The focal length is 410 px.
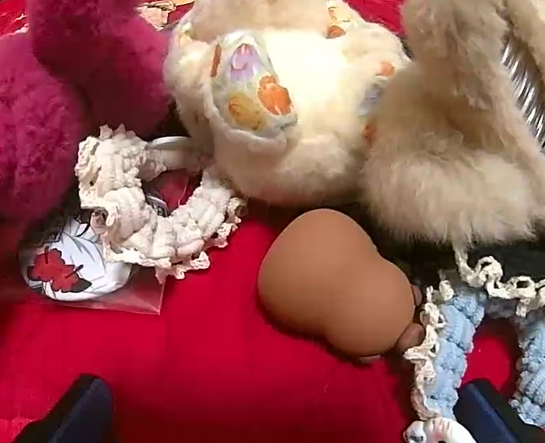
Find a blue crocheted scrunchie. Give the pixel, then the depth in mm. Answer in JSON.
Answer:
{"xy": [455, 328], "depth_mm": 94}

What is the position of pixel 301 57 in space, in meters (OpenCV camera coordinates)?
(0.008, -0.048, 0.112)

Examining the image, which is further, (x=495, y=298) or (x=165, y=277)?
(x=165, y=277)

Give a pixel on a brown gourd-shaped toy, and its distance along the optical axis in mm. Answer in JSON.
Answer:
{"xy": [336, 291], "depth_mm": 99}

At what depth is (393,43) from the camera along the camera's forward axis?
0.12 metres

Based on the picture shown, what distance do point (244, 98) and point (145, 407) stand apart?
84 mm

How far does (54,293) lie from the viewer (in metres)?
0.11

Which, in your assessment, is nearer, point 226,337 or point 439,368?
point 439,368

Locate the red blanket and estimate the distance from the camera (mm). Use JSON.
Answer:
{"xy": [217, 348], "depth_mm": 108}

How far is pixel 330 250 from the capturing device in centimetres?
10.2

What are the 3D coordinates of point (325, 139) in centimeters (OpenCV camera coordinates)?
(1.4, -2.2, 10.7)

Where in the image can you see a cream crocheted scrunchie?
(155,202)

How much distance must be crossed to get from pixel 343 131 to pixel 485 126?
38mm

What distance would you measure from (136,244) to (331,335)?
0.06 meters

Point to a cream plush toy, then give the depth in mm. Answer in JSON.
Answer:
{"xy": [275, 83], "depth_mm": 103}

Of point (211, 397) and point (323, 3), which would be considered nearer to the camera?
point (211, 397)

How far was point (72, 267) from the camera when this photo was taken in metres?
0.12

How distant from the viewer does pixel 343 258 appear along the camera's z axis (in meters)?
0.10

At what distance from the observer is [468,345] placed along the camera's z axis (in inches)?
3.72

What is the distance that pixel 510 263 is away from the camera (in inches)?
3.79

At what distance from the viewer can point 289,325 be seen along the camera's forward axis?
0.11m

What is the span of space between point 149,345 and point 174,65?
0.263 feet
